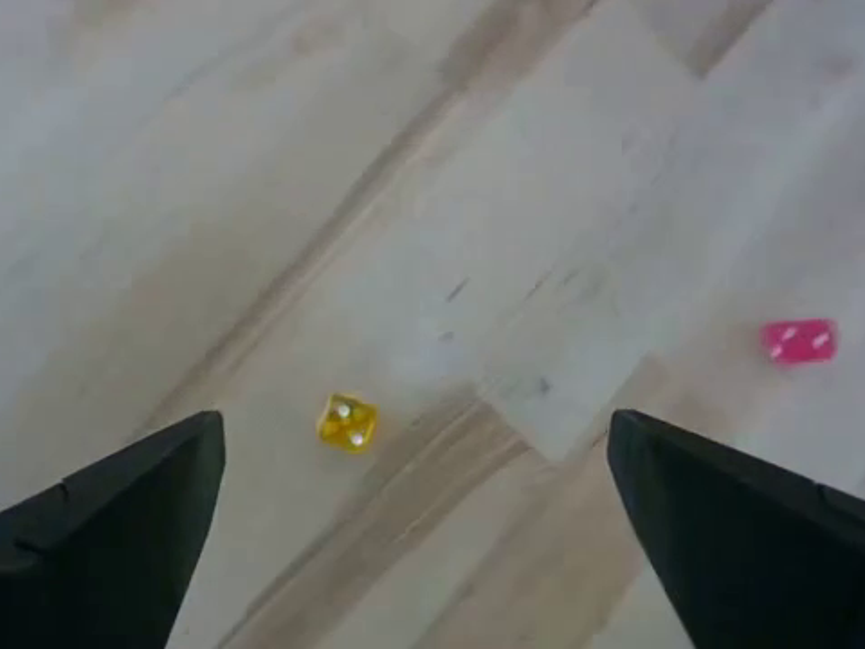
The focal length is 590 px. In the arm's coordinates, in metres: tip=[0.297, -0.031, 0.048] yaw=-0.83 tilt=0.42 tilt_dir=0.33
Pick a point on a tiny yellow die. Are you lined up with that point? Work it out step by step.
Tiny yellow die: pixel (348, 422)
Spot straight below the gripper: (368, 403)
Error right in the image: about -0.006 m
Error up in the image: about -0.005 m
Image right, in the arm's axes = (cos(yaw), sin(yaw)) = (cos(-0.83), sin(-0.83)) = (0.675, -0.738)
Image up, in the arm's axes = (-sin(yaw), cos(yaw)) = (0.738, 0.675)
Move = error right * image right + error up * image up = -0.006 * (0.675, -0.738) + (-0.005) * (0.738, 0.675) = (-0.008, 0.001) m
New position = tip + move = (0.297, -0.031) + (-0.008, 0.001) = (0.289, -0.030) m
Distance to move = sqrt((-0.008)^2 + 0.001^2) = 0.008 m
Lined up (within 0.02 m)? 0.008 < 0.02, so yes
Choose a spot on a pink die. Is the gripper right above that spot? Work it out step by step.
Pink die: pixel (801, 341)
Spot straight below the gripper: (368, 403)
Error right in the image: about 0.136 m
Error up in the image: about 0.017 m
Image right, in the arm's axes = (cos(yaw), sin(yaw)) = (cos(-0.83), sin(-0.83)) = (0.675, -0.738)
Image up, in the arm's axes = (-sin(yaw), cos(yaw)) = (0.738, 0.675)
Move = error right * image right + error up * image up = 0.136 * (0.675, -0.738) + 0.017 * (0.738, 0.675) = (0.104, -0.089) m
New position = tip + move = (0.297, -0.031) + (0.104, -0.089) = (0.401, -0.120) m
Distance to move = sqrt(0.104^2 + (-0.089)^2) = 0.137 m
Lined up (within 0.02 m)? 0.137 >= 0.02, so no
